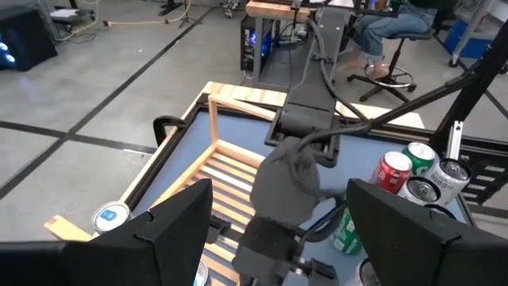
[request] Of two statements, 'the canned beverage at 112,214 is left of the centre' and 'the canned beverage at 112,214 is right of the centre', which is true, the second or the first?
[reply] The first
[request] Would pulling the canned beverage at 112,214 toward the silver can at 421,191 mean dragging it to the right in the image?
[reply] Yes
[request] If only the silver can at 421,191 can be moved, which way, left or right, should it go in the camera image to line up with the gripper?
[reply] Left
